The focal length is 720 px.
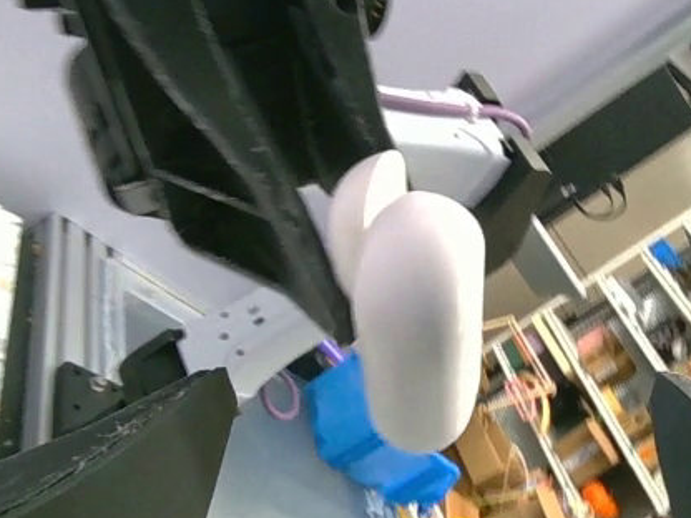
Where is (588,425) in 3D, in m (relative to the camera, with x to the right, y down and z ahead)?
(1.403, 0.961, 3.927)

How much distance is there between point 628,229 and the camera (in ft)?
15.035

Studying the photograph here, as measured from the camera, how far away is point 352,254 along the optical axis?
150 mm

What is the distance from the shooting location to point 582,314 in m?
4.483

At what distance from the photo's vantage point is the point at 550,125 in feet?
2.833

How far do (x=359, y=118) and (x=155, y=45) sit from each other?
5.0cm

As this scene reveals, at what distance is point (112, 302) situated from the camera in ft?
2.638

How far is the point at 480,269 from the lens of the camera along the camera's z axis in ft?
0.455

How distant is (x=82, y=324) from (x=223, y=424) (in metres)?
0.635

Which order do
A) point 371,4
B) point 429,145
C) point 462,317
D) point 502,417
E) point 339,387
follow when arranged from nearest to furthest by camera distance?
point 462,317, point 371,4, point 429,145, point 339,387, point 502,417

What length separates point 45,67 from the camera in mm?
724

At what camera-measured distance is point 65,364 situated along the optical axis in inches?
26.52

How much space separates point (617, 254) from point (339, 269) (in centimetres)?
473.4

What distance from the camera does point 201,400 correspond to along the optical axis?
13.6 centimetres

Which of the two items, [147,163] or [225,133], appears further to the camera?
[147,163]

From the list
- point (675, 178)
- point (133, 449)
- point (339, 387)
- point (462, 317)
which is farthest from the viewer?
point (675, 178)

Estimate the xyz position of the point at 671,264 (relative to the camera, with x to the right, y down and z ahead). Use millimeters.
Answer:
(2035, 31, 4221)

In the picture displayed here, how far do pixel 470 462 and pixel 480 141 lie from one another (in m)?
3.354

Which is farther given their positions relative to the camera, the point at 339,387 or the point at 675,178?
the point at 675,178

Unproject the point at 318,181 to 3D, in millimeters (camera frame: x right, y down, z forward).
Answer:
(-8, -24, 233)

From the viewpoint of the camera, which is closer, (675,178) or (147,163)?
(147,163)

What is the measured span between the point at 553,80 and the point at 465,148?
0.481m

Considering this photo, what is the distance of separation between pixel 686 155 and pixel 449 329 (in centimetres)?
513.9
